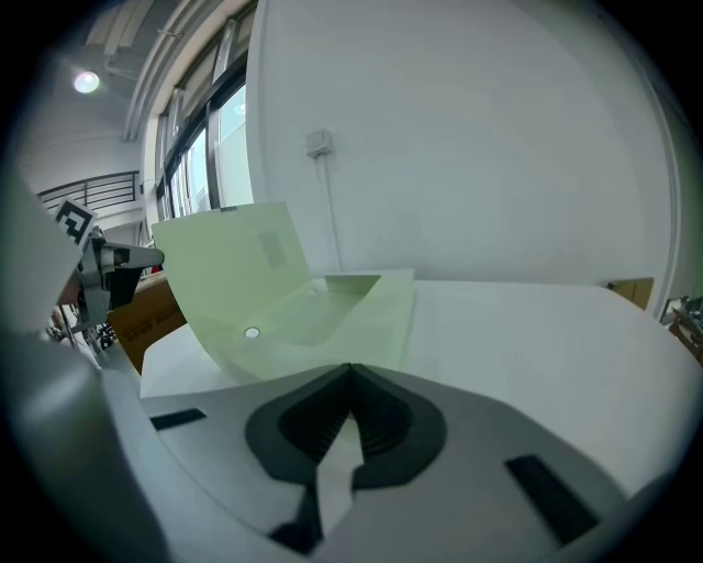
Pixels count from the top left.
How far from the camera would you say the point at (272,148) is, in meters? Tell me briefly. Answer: The z-distance from the camera to the point at (272,148) is 0.542 m.
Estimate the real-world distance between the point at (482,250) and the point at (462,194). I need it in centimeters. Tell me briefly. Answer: Going straight from the point at (482,250) to the point at (462,194) covers 17.5 cm.
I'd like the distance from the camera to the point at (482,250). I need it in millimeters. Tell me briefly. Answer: Along the camera's viewing axis, the point at (482,250) is 412 mm out.
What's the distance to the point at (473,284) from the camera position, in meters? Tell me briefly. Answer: The depth of the point at (473,284) is 0.373 m.
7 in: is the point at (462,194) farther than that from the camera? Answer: Yes.
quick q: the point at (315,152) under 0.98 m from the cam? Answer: Yes.
